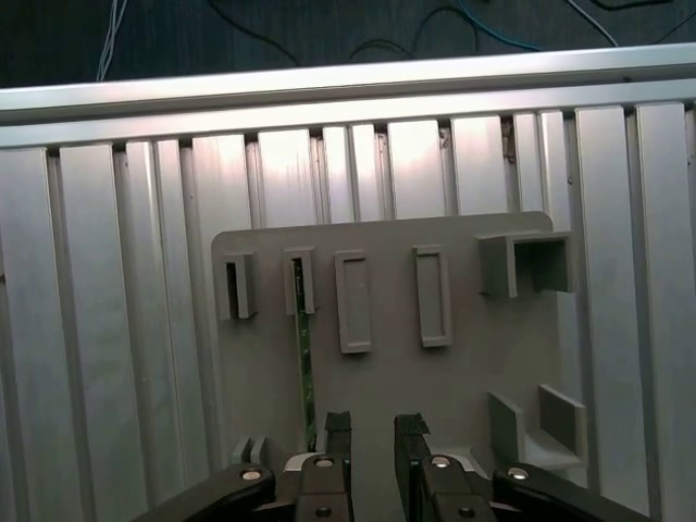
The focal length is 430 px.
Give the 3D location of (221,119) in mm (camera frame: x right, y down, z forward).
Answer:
(-76, -90, 261)

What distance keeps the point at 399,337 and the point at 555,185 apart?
137mm

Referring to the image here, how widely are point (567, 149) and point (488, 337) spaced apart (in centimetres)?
13.0

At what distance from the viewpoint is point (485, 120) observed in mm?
266

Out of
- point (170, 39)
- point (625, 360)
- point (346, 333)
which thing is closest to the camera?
point (346, 333)

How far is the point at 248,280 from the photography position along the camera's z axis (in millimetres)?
240

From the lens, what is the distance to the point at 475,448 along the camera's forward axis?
0.860 ft

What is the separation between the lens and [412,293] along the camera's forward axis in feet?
0.847

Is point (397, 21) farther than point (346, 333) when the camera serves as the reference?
Yes

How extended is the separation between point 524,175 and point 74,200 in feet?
0.909

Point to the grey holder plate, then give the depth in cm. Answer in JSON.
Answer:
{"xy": [479, 371], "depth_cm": 26.2}

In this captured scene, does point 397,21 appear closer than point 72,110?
No

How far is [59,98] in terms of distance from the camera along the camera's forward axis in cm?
25.5

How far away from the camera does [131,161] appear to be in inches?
10.23

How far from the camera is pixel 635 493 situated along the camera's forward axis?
0.273 m

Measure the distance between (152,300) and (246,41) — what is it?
3.325 ft

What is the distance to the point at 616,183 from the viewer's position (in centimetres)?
27.1

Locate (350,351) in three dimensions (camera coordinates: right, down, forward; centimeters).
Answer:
(0.3, 4.8, 24.7)
